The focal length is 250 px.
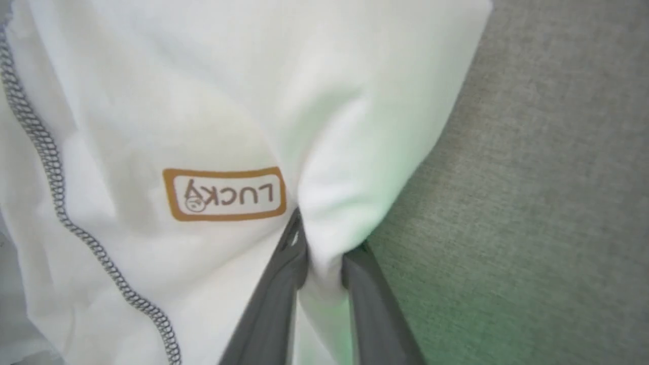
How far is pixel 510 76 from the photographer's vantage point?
84 mm

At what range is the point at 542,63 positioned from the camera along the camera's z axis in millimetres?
81

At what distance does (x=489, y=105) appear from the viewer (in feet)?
0.28
